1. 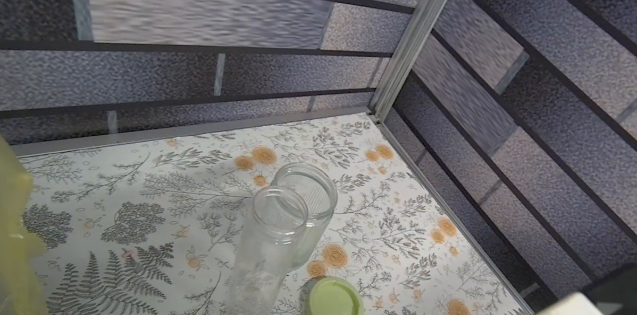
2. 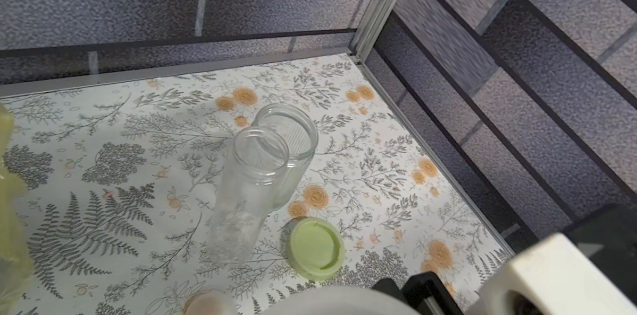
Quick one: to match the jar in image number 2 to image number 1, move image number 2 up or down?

Down.

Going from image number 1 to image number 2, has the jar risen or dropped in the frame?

Risen.

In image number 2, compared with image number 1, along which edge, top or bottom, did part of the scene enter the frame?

Bottom.

